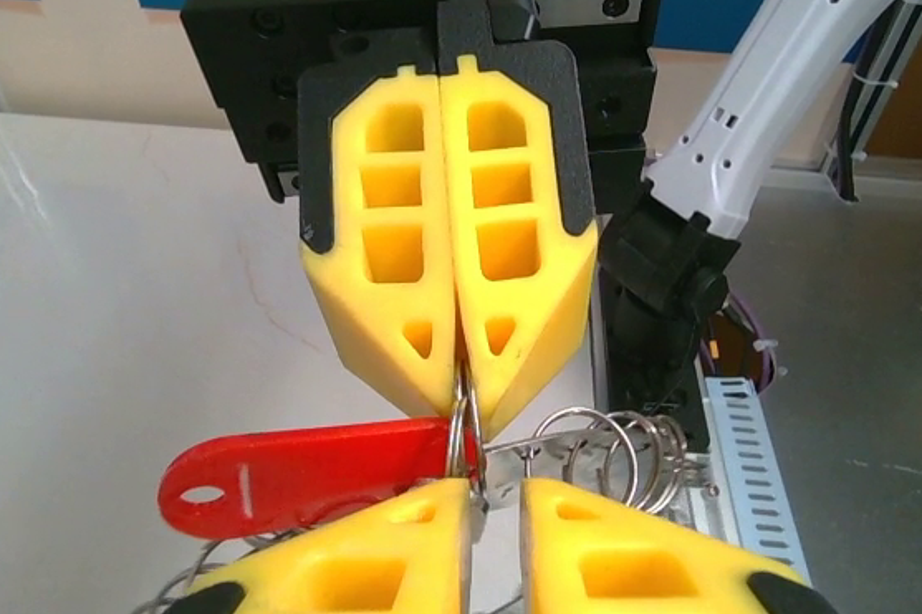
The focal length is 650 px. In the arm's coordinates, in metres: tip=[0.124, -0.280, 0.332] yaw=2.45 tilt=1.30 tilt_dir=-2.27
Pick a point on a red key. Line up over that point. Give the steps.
Red key: pixel (312, 470)
Going straight down, the gripper lands: below the picture
Offset right in the picture: about -0.030 m
Offset up in the picture: about 0.011 m
Picture right, in the arm's axes = (cos(yaw), sin(yaw)) = (cos(2.45), sin(2.45)) = (-0.770, 0.638)
Picture up, in the arm's axes = (-sin(yaw), cos(yaw)) = (-0.638, -0.770)
Move = offset right * picture right + offset up * picture up = -0.030 * (-0.770, 0.638) + 0.011 * (-0.638, -0.770) = (0.016, -0.028) m
Target = tip + move = (0.124, -0.280) + (0.016, -0.028) = (0.140, -0.308) m
Length of the move = sqrt(0.016^2 + (-0.028)^2) = 0.032 m
Already lined up (within 0.02 m)? 0.032 >= 0.02, so no
